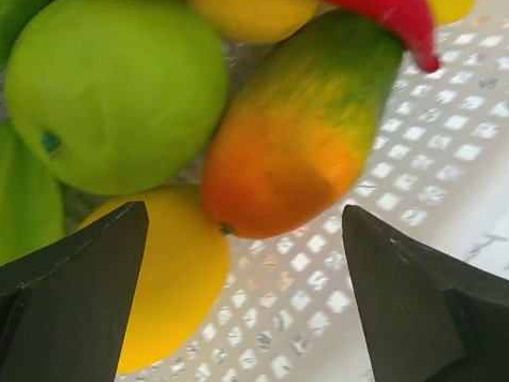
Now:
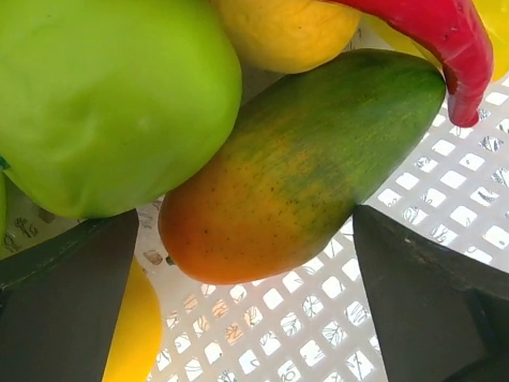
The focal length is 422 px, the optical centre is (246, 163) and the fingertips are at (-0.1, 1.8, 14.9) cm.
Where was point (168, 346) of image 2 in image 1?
[228, 303]
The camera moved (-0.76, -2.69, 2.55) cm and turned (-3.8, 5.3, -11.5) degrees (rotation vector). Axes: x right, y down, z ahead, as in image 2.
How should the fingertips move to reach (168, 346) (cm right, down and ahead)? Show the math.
Match in image 1: (228, 303)
Lens distortion: small
With the camera's turn undone = (228, 303) rotated by (3.8, -5.3, 11.5) degrees = (165, 264)
Disparity in y = 264 - 346 = -82 px
Pixels from centre = 264 - 163 = 101 px
Depth = (focal length * move down - pixels from centre * move ahead) / disparity = (422 * (-2.69) - 101 * 2.55) / (-82) = (-1135.18 - 257.55) / (-82) = -1392.73 / (-82) = 17.0 cm
Right of the camera = (x - centre x) * depth / focal length = (168 - 246) * 17.0 / 422 = -3.1 cm
Down from the camera = (y - centre y) * depth / focal length = (346 - 163) * 17.0 / 422 = 7.4 cm
From the fingertips = (right, down, depth) - fingertips = (-3.1, 7.4, 17.0) - (-0.1, 1.8, 14.9) = (-3.0, 5.6, 2.1) cm
Between the fingers? no
